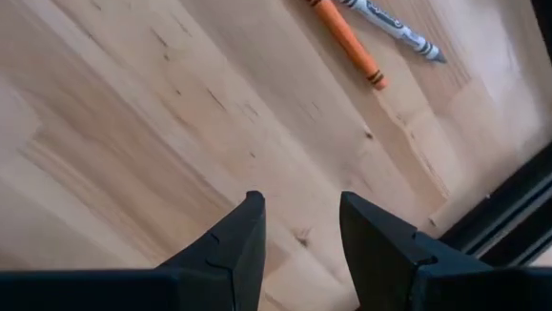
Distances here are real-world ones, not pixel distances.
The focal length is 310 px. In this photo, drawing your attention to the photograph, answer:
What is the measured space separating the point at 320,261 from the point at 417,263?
19.0cm

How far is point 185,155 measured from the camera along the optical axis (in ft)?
0.61

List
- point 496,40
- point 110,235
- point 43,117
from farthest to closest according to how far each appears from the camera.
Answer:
point 496,40 > point 110,235 > point 43,117

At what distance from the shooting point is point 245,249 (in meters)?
0.07

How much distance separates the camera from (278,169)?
0.672 feet

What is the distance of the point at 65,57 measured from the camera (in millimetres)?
155

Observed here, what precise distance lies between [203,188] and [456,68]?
0.623ft

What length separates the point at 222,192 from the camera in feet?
0.66

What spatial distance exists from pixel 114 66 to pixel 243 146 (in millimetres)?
83

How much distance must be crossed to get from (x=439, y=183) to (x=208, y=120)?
184mm

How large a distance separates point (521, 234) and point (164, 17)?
0.33 metres

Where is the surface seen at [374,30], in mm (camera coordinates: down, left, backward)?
(-77, -61, -189)

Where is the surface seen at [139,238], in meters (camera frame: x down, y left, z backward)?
(0.052, 0.086, -0.197)

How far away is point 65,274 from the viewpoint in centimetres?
3.5

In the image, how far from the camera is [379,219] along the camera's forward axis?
8.1 centimetres

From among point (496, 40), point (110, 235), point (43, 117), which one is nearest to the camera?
point (43, 117)

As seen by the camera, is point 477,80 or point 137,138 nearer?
point 137,138

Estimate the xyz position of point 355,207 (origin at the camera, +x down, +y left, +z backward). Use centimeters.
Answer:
(1.5, -2.3, -9.0)

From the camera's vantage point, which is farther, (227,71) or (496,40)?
(496,40)

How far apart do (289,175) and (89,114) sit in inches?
4.81

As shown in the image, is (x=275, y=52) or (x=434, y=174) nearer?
(x=275, y=52)

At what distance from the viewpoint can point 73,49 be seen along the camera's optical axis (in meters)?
0.15

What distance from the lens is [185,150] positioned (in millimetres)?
185
